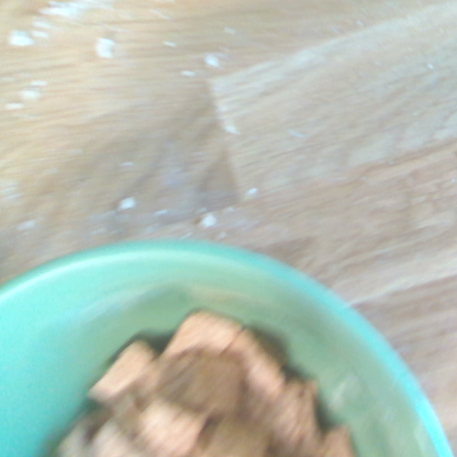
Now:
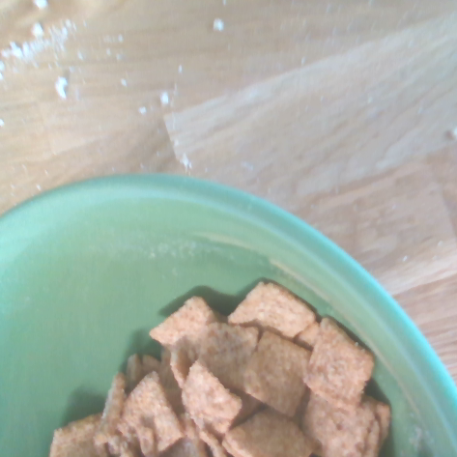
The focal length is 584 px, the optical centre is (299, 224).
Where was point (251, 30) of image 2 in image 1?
out of view
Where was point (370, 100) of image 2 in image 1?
[430, 66]
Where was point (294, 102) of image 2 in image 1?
[348, 67]
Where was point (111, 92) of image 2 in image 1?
[156, 53]
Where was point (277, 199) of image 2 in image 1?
[327, 169]
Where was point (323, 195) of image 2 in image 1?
[376, 166]
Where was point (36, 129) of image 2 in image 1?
[76, 90]
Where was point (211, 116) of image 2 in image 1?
[259, 80]
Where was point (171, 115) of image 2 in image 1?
[217, 79]
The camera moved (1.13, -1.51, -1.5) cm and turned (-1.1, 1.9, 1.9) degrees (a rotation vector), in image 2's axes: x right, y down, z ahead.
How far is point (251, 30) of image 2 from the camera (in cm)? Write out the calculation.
Match in image 1: out of view, so can't triangulate
Depth ≈ 24.3 cm
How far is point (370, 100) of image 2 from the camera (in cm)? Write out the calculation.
Match in image 1: (430, 66)
Lens distortion: small
Without the rotation = (430, 66) rotated by (1.1, -1.9, -1.9) degrees = (405, 51)
Parallax in y = 51 − 100 = -49 px
Pixels from centre = 51 − 224 = -173 px
Depth = (focal length × move down − pixels from centre × move ahead) / parallax = (584 × (-1.51) − (-173) × (-1.5)) / (-49) = (-881.84 − 259.5) / (-49) = -1141.34 / (-49) = 23.3 cm
